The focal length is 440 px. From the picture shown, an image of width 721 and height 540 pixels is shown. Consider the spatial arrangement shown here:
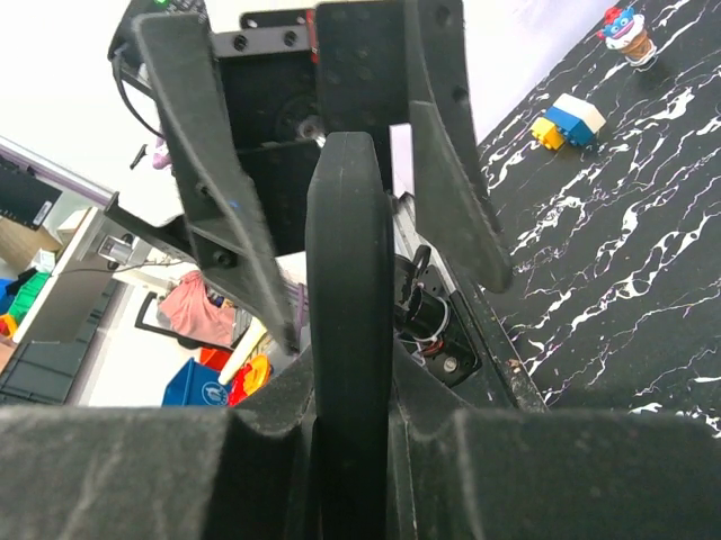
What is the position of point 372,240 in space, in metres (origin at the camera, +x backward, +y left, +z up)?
(-0.065, -0.002, 0.005)

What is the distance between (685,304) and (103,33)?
29.86 inches

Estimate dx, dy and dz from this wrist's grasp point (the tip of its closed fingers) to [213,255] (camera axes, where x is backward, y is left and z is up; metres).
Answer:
(-0.033, 0.059, 0.027)

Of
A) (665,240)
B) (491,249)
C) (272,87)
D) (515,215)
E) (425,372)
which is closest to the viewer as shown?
(425,372)

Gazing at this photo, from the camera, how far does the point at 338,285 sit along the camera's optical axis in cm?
6.6

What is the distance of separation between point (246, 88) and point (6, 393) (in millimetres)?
2433

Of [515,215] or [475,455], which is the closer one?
[475,455]

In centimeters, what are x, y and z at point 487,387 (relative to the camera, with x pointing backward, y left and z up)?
(-49.8, -14.3, -12.8)

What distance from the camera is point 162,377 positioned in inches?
100.09

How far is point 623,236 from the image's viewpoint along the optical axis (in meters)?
0.447

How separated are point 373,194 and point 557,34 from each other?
76.4 cm

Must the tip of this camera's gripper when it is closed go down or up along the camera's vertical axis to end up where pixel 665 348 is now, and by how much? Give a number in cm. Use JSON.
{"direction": "down", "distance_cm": 4.3}

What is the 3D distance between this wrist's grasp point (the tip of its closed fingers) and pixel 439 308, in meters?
0.437

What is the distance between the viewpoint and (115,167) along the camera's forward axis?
0.714 metres

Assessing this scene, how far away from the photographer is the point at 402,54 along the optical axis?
0.608ft

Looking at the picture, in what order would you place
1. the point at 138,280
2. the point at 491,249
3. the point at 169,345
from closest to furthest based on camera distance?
the point at 491,249, the point at 138,280, the point at 169,345

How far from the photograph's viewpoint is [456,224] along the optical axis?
17.2 centimetres

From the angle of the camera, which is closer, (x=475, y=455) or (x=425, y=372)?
(x=475, y=455)

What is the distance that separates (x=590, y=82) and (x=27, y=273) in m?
2.927

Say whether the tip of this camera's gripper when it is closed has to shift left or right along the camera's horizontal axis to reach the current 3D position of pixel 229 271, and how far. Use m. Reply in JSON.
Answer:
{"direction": "left", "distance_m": 0.052}

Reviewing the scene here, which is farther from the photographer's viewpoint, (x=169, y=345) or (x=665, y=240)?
(x=169, y=345)

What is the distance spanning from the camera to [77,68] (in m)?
0.620

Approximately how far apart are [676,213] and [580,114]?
7.00 inches

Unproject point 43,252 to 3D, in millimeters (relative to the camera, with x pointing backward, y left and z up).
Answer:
(-2557, 1861, 128)

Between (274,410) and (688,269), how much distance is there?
1.419 ft

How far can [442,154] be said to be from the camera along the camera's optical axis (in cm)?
16.9

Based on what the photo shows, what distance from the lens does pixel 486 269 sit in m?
0.160
